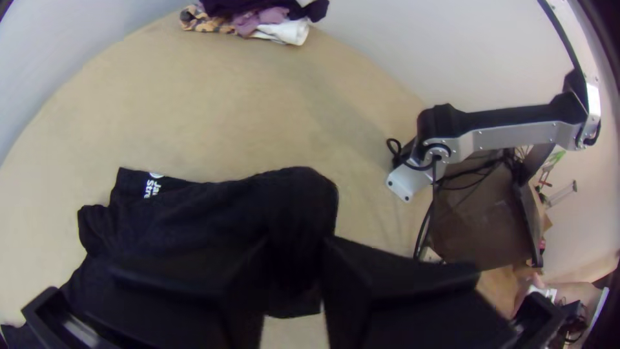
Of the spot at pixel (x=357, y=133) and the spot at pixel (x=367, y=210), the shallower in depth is the spot at pixel (x=367, y=210).
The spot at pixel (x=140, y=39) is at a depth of 0.346 m.
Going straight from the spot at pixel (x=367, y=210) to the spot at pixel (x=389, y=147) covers 0.136 m.
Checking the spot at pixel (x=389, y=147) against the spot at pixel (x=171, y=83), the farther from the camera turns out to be the spot at pixel (x=389, y=147).
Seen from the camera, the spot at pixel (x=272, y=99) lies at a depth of 0.349 m.
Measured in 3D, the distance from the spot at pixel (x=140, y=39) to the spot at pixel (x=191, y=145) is 0.355 m.
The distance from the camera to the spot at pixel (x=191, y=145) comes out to 0.282 m.
